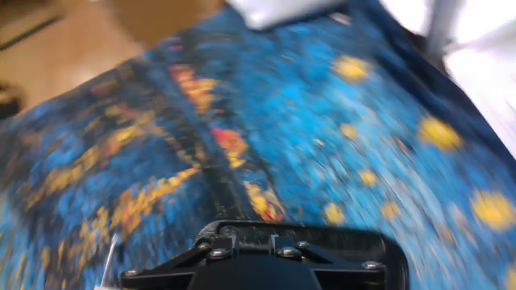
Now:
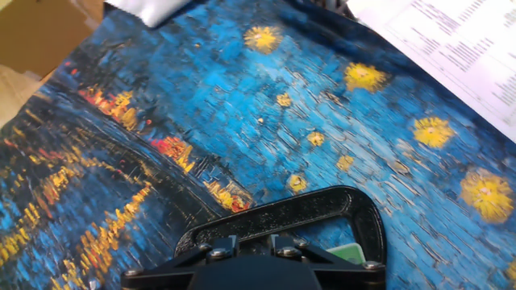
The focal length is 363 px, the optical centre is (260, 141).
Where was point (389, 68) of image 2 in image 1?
[468, 133]
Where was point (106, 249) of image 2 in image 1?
[138, 211]
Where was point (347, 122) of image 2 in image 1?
[406, 171]
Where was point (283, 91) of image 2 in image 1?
[351, 122]
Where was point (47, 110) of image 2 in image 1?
[138, 73]
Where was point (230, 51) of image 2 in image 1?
[316, 72]
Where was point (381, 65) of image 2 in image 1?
[460, 128]
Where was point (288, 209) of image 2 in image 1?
[316, 234]
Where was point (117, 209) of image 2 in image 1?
[162, 179]
